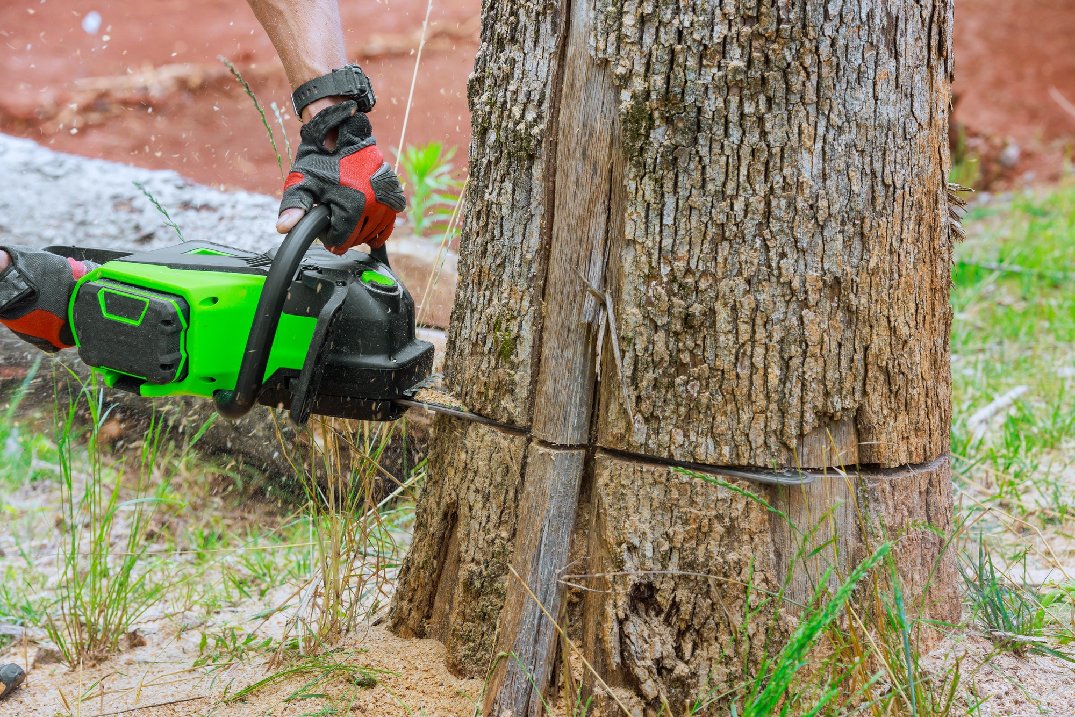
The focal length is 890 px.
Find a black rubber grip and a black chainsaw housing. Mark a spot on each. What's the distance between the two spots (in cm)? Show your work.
Black rubber grip: at (271, 314), depth: about 70.7 cm
Black chainsaw housing: at (298, 287), depth: about 74.8 cm
Gap across the image: about 2.7 cm
Depth gap = 74.8 - 70.7 = 4.1 cm
Distance = sqrt(gap across the image^2 + depth gap^2) = sqrt(2.7^2 + 4.1^2) = 4.9 cm
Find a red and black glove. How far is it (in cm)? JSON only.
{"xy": [345, 179], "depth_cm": 75.9}
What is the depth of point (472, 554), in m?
0.775
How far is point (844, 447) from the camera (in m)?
0.708
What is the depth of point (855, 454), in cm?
70.6
